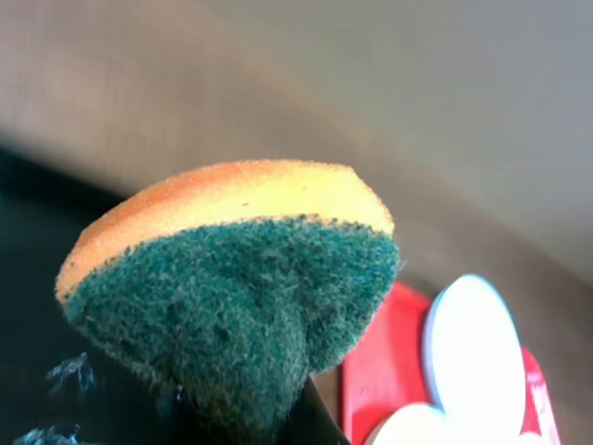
<question>Between the spot at pixel (194, 62) and the spot at pixel (345, 235), what's closest to the camera? Answer in a sentence.</question>
<answer>In the depth comparison of the spot at pixel (194, 62) and the spot at pixel (345, 235), the closer one is the spot at pixel (345, 235).</answer>
<question>Between the sponge near (235, 265) and the spot at pixel (352, 77), what's closest to the camera? Answer in a sentence.</question>
<answer>In the depth comparison of the sponge near (235, 265) and the spot at pixel (352, 77), the closer one is the sponge near (235, 265).</answer>
<question>Between the spot at pixel (187, 215) and the spot at pixel (561, 78), what's closest to the camera? Answer in a sentence.</question>
<answer>In the depth comparison of the spot at pixel (187, 215) and the spot at pixel (561, 78), the closer one is the spot at pixel (187, 215).</answer>
<question>Between the spot at pixel (19, 74) and the spot at pixel (325, 105), what's closest to the camera? Answer in a sentence.</question>
<answer>In the depth comparison of the spot at pixel (19, 74) and the spot at pixel (325, 105), the closer one is the spot at pixel (19, 74).</answer>
<question>How far would I have to move to get from the spot at pixel (187, 215) to the sponge near (235, 265) in a straight line? Answer in a sentence.</question>
<answer>The distance separating the spot at pixel (187, 215) and the sponge near (235, 265) is roughly 11 mm.</answer>
